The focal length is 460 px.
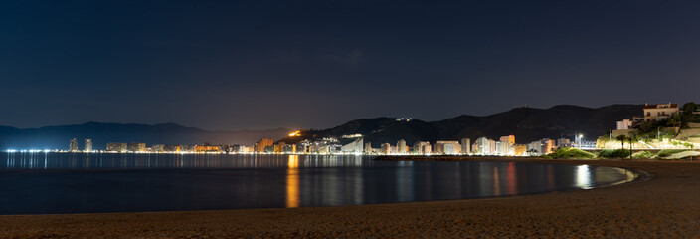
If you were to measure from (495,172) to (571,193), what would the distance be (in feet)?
113

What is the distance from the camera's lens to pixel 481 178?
40.4 metres

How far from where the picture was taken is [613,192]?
16609mm

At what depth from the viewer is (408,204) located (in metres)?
15.6

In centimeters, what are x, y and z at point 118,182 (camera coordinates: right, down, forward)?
(-1807, 493, 3625)

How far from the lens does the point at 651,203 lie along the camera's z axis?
1216 centimetres

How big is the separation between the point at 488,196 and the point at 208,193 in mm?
15455

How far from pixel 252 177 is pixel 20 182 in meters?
17.9

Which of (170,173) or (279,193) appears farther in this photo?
(170,173)

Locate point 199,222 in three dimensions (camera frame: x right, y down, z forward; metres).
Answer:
(-3.53, 2.41, 10.86)

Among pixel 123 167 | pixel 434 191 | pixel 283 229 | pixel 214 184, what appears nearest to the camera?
pixel 283 229

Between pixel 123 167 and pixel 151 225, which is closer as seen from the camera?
pixel 151 225

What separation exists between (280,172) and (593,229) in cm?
4825

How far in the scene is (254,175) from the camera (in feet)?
157

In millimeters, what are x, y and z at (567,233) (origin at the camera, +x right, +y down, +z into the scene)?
(3652, 1914, 7797)

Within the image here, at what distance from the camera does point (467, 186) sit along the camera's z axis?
3189 cm

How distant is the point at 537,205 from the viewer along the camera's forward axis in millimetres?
12820

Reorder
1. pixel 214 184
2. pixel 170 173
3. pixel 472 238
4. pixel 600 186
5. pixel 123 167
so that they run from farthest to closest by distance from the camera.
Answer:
pixel 123 167
pixel 170 173
pixel 214 184
pixel 600 186
pixel 472 238

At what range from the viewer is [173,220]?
11.6m

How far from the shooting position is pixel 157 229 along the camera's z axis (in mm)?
9641

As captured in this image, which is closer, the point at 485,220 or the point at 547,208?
the point at 485,220

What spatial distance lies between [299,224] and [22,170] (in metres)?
58.8

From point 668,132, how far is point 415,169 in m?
45.9
